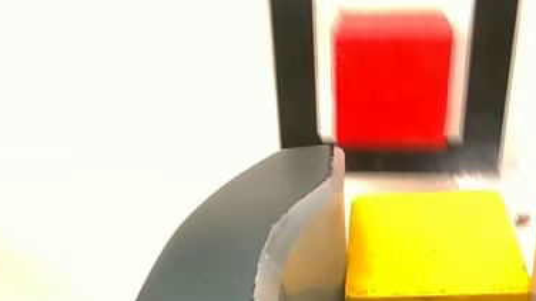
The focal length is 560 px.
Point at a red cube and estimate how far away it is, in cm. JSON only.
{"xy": [394, 54], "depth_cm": 19.3}
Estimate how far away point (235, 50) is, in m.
0.221
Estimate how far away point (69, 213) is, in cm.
26.6
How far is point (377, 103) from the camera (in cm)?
20.2
